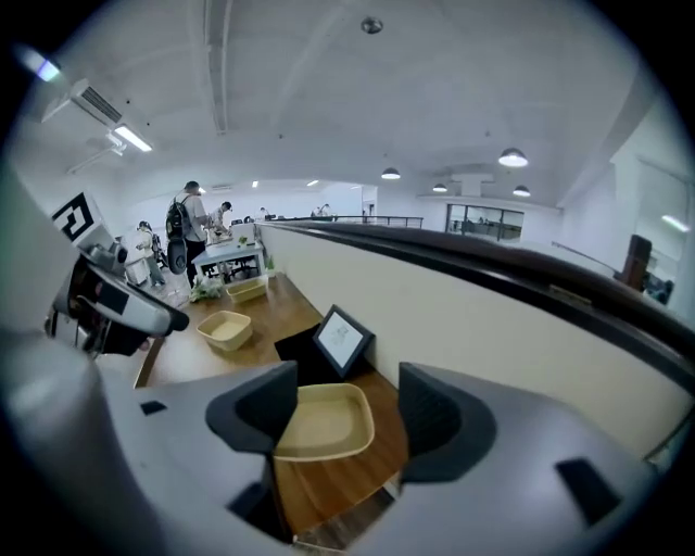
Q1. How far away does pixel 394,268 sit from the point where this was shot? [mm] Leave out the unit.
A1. 235

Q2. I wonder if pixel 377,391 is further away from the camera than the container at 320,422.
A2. yes

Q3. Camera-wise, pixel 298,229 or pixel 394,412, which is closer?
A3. pixel 394,412

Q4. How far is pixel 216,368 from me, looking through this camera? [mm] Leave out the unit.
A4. 304

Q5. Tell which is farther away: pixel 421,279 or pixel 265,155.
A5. pixel 265,155

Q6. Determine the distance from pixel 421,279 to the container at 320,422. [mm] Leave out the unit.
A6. 275

